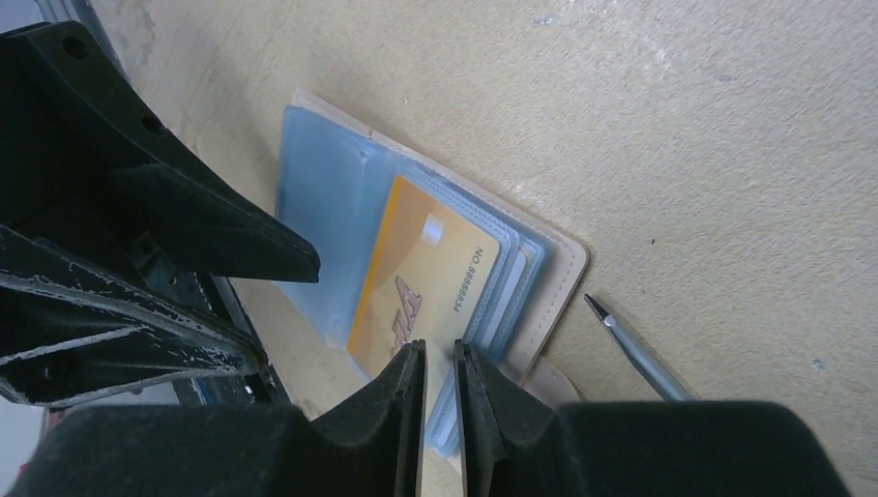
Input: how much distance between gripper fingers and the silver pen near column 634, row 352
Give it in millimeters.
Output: 59
